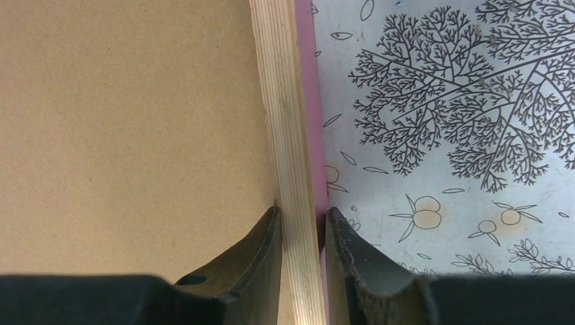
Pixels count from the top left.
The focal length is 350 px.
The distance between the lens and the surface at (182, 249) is 18.7 centimetres.
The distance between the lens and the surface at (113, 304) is 3.3 centimetres.
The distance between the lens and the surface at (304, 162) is 13.5 centimetres.
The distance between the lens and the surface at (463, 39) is 11.4 centimetres.
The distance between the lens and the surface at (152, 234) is 19.1 centimetres.
